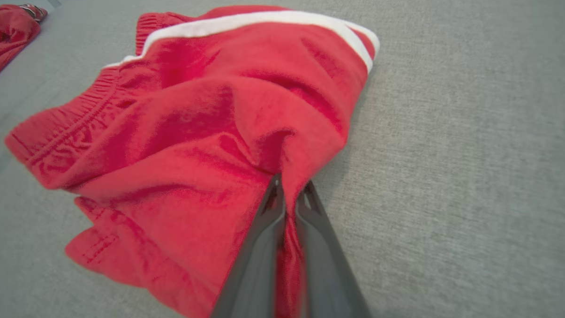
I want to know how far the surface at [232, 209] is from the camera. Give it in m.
Estimated at 0.096 metres.

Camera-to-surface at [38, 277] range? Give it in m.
0.135 metres or so.

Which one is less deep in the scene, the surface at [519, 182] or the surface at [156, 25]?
Going with the surface at [519, 182].

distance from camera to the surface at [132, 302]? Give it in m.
I'd say 0.115 metres.

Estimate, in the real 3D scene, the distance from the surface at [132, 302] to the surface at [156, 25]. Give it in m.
Around 0.162 metres, point to point.

